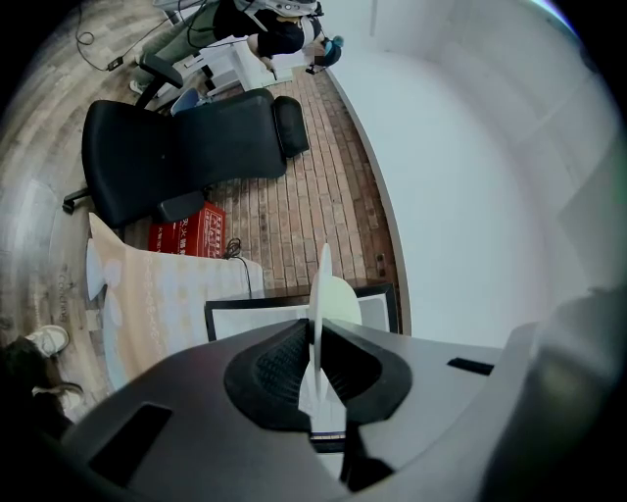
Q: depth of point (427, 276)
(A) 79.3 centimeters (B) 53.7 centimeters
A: B
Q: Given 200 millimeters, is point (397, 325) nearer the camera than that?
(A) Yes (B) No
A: B
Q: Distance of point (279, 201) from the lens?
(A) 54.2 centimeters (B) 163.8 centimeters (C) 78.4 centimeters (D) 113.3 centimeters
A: C
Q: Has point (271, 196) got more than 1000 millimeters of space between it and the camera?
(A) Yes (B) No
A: B
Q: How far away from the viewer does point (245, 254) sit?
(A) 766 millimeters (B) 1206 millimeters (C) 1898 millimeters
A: A
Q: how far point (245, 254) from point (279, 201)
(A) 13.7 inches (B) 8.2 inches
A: A
